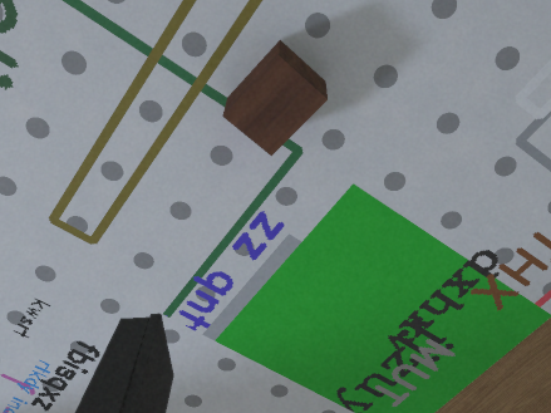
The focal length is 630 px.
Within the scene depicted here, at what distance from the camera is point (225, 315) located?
0.866 ft

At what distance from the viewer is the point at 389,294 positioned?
25.6 centimetres

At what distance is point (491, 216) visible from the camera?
0.773 ft

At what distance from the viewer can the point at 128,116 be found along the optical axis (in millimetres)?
219

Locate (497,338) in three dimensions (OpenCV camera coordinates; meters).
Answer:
(0.096, 0.057, 0.267)

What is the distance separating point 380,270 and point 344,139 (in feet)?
0.195

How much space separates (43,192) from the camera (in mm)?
236

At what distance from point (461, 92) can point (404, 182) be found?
3.8 cm

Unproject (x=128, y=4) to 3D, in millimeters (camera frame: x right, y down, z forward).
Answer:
(-46, -63, 200)

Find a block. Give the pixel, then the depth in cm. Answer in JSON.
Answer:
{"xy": [275, 98], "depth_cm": 19.7}

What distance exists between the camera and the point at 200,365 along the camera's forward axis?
27.9 centimetres

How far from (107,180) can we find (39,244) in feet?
0.136

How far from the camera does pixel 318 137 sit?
0.725ft

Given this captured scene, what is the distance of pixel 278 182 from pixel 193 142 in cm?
3.3

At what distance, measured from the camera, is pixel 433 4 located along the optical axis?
0.197 m
